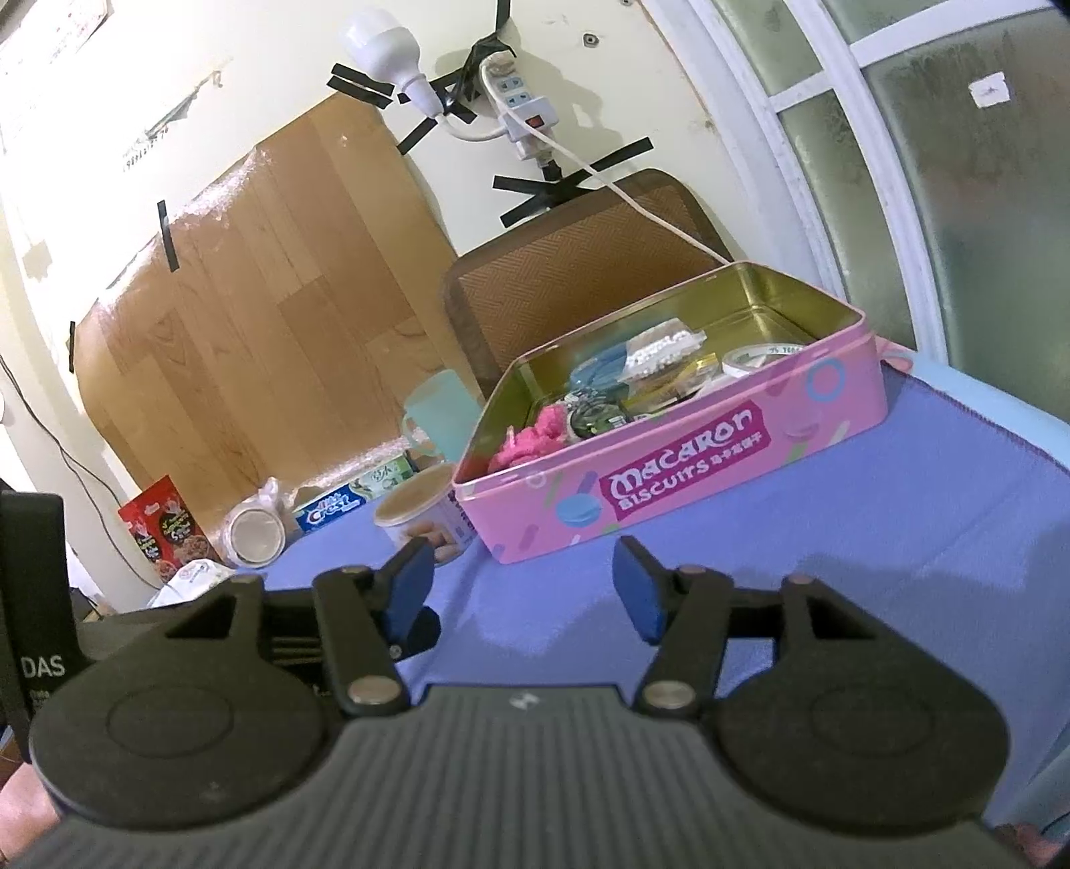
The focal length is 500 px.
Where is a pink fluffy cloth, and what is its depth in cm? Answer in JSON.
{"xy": [544, 438], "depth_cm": 37.2}
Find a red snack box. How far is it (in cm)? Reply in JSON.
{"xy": [158, 517], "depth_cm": 58.7}
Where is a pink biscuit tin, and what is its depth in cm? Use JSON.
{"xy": [819, 396], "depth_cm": 25.1}
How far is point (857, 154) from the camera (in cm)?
37.1
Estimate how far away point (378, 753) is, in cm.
4.5
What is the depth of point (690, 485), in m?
0.288
